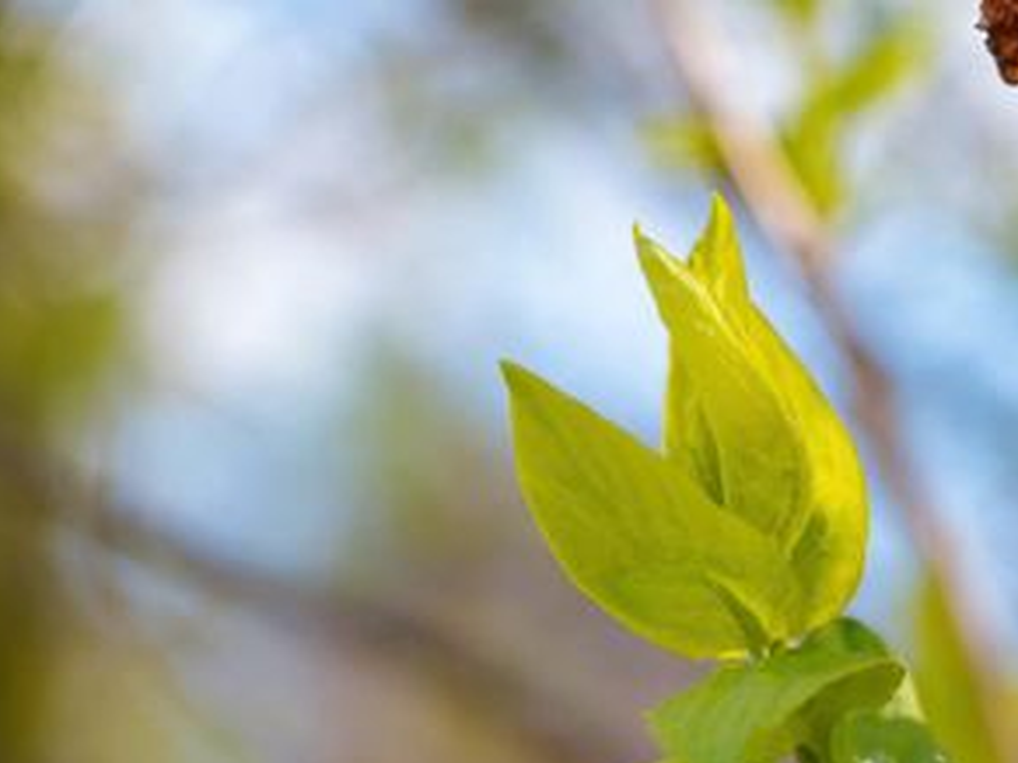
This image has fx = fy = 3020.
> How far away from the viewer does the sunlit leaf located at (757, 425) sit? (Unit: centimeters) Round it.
25 cm
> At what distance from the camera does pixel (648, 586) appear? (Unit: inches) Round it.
10 in
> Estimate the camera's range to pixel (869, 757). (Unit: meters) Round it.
0.25 m
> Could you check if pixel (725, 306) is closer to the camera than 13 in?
yes
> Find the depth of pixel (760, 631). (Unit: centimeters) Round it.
26 cm
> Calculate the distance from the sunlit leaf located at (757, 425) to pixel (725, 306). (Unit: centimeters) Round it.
1 cm
